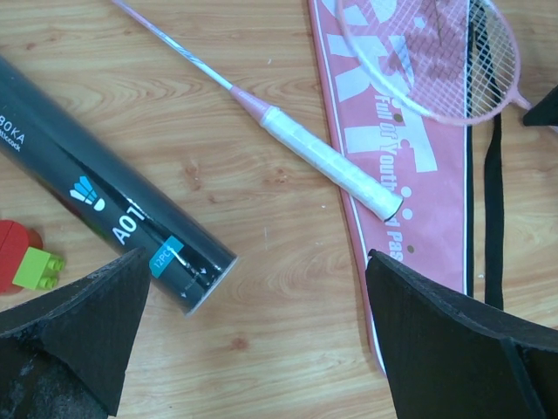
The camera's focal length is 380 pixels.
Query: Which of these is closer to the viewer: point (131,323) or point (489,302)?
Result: Point (131,323)
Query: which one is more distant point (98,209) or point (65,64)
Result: Point (65,64)
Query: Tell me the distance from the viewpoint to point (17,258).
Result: About 11.6 inches
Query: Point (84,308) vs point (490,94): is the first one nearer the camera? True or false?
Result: True
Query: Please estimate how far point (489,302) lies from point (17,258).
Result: About 18.2 inches
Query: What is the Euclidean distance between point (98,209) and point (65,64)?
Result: About 7.3 inches
